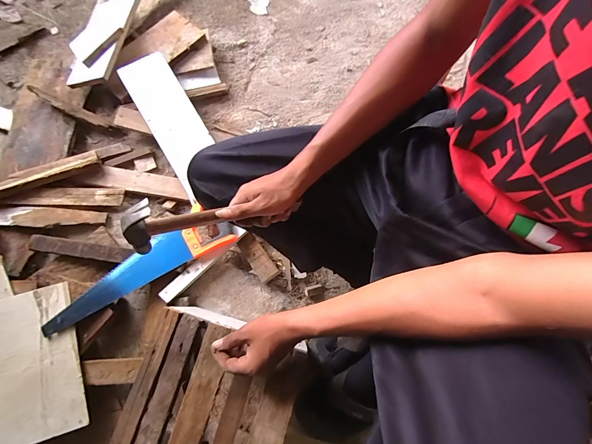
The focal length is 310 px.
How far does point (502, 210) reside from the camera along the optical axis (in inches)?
12.73

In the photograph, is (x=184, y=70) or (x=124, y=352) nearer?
(x=124, y=352)

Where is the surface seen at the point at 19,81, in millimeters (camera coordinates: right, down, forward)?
(-771, -390, 881)

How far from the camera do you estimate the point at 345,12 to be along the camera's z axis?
94.6cm

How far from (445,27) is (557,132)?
0.203 meters

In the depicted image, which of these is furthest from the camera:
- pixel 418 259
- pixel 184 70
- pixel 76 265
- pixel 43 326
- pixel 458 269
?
pixel 184 70

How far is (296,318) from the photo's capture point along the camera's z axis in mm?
420

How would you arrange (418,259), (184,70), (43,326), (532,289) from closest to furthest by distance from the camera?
(532,289) < (418,259) < (43,326) < (184,70)

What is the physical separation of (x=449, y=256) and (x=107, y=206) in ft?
2.380

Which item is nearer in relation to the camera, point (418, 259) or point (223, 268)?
point (418, 259)

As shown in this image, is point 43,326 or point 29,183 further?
point 29,183

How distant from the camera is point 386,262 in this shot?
42.6cm

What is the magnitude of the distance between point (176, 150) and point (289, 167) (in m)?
0.432

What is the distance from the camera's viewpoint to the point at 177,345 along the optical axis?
50.0 cm

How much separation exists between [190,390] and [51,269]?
43.9cm

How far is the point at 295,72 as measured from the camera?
88.5cm

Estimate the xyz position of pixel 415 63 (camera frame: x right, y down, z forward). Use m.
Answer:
(0.144, -0.192, 0.380)

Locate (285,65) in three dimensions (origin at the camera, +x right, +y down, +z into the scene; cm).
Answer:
(-2.9, -44.3, 89.5)

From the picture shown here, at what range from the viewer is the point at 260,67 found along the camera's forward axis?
89.6cm

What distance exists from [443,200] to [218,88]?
71.5cm

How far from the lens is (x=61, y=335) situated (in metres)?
0.602

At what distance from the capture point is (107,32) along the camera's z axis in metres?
0.882

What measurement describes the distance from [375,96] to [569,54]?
225 millimetres
